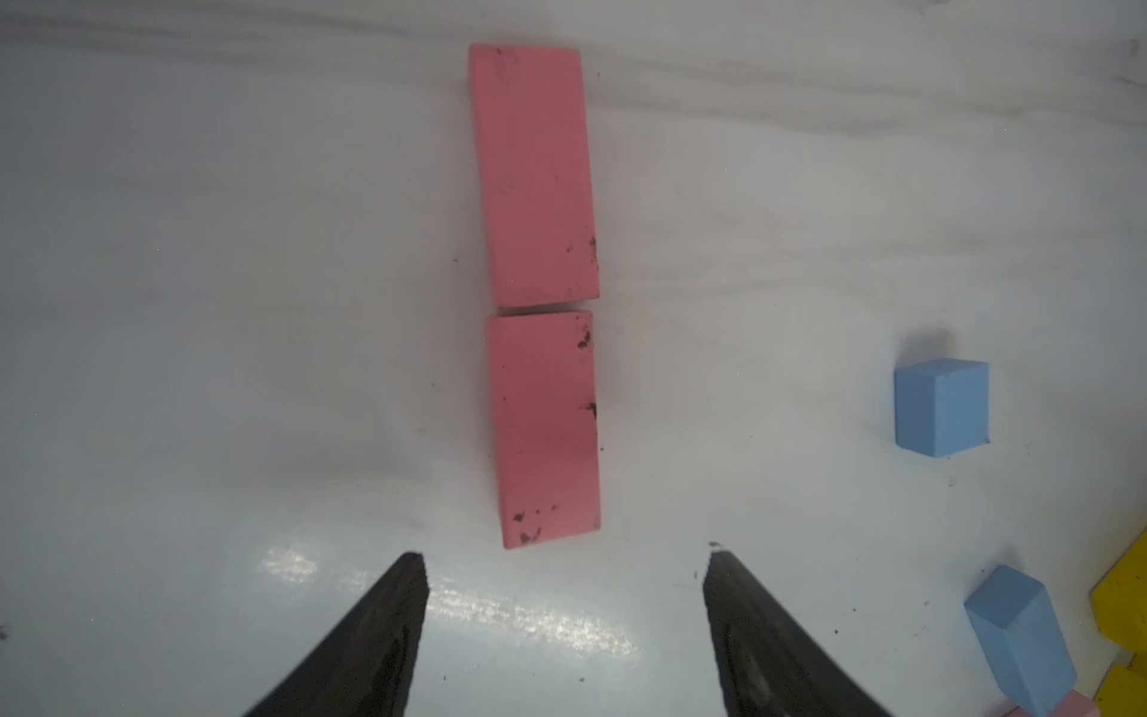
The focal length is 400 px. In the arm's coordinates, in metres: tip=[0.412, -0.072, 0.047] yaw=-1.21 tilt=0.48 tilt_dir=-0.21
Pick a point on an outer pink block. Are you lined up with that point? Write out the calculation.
Outer pink block: at (534, 173)
Spot straight below the gripper: (551, 538)
Gap right in the picture ~ -0.005 m
Gap up in the picture ~ 0.091 m
Picture right, in the arm's axes = (cos(yaw), sin(yaw)) = (cos(-1.21), sin(-1.21)) = (0.353, -0.936)
Picture up, in the arm's axes = (-sin(yaw), cos(yaw)) = (0.936, 0.353)
Move = gap right * picture right + gap up * picture up = -0.005 * (0.353, -0.936) + 0.091 * (0.936, 0.353) = (0.083, 0.037) m
New position = tip + move = (0.412, -0.072) + (0.083, 0.037) = (0.495, -0.035) m
Length of the move = sqrt(0.083**2 + 0.037**2) = 0.091 m
Lined up (within 0.02 m)? 0.091 >= 0.02, so no
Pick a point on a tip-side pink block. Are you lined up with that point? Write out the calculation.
Tip-side pink block: at (547, 428)
Spot straight below the gripper: (551, 538)
Gap right in the picture ~ -0.002 m
Gap up in the picture ~ 0.029 m
Picture right, in the arm's axes = (cos(yaw), sin(yaw)) = (cos(-1.21), sin(-1.21)) = (0.353, -0.936)
Picture up, in the arm's axes = (-sin(yaw), cos(yaw)) = (0.936, 0.353)
Move = gap right * picture right + gap up * picture up = -0.002 * (0.353, -0.936) + 0.029 * (0.936, 0.353) = (0.026, 0.012) m
New position = tip + move = (0.412, -0.072) + (0.026, 0.012) = (0.438, -0.060) m
Length of the move = sqrt(0.026**2 + 0.012**2) = 0.029 m
Lined up (within 0.02 m)? 0.029 >= 0.02, so no
